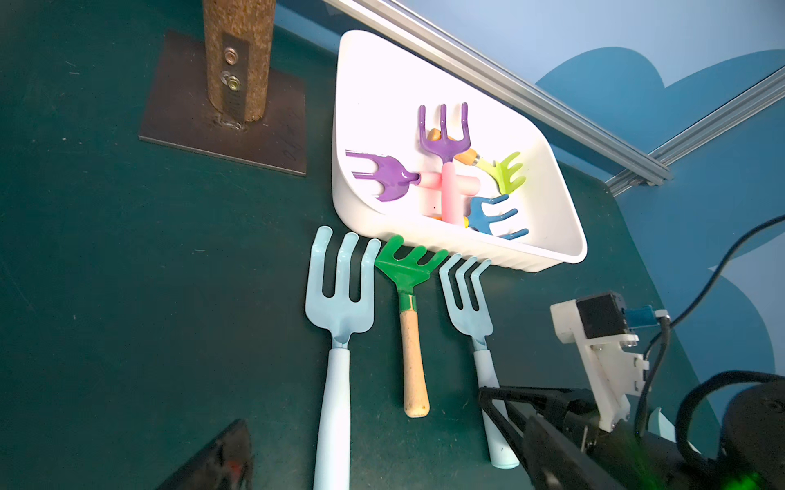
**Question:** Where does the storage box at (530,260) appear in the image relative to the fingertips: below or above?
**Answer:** above

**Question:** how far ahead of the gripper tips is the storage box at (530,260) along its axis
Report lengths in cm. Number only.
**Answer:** 24.1

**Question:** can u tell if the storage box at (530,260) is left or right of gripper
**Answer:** right

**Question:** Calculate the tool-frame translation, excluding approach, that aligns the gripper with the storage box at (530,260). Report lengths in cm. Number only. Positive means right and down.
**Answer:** [17.7, 6.9]

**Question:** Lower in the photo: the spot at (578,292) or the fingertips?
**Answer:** the fingertips

